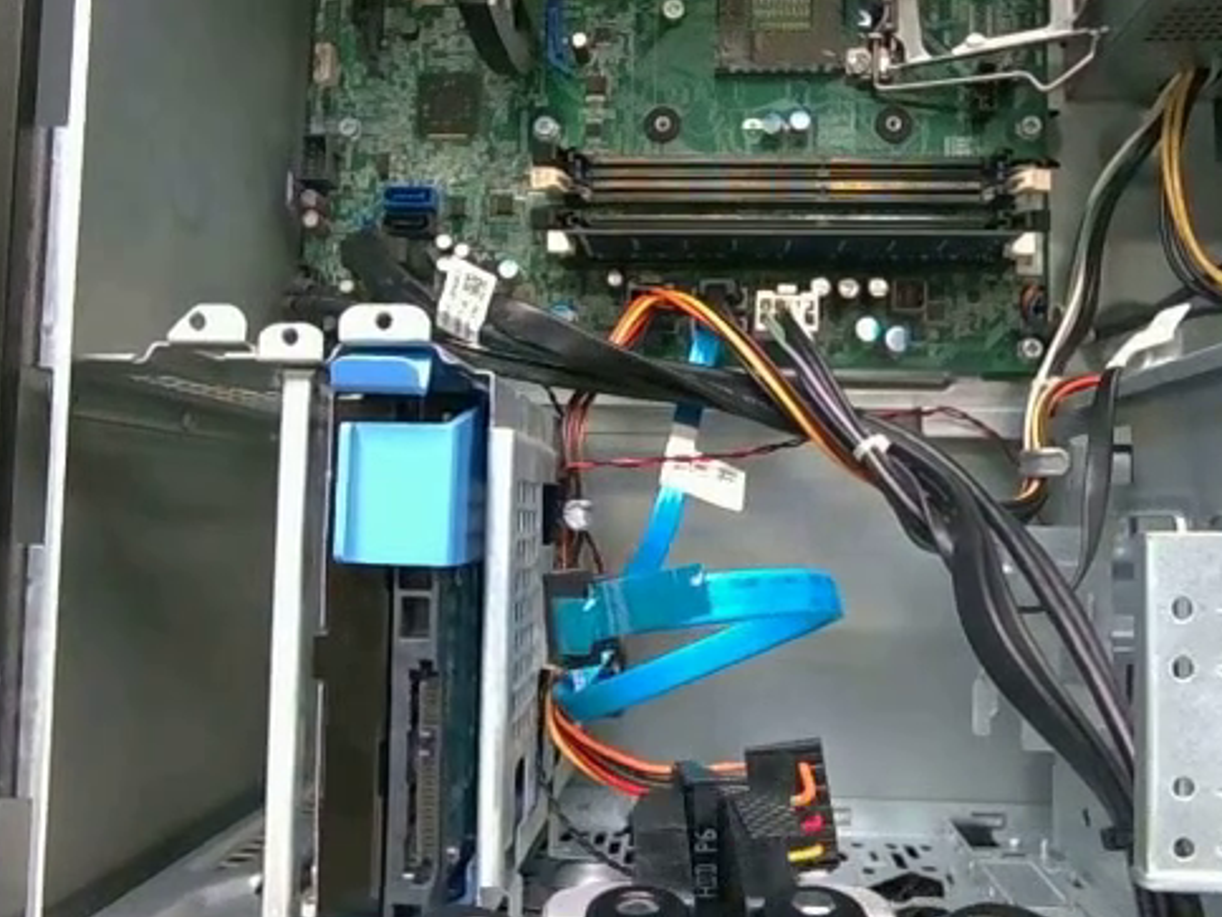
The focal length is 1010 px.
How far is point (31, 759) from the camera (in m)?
0.175
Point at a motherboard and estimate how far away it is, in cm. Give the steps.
Position in the image: (594, 89)
Edges: (309, 107), (1046, 107)
Size in pixels = 1046 - 309 = 737 px
Actual size: about 24.2 cm
Distance = focal length * actual size / size in pixels = 1010 * 24.2 / 737 = 33.2 cm
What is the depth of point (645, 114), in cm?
32.9
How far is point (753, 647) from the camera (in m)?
0.220
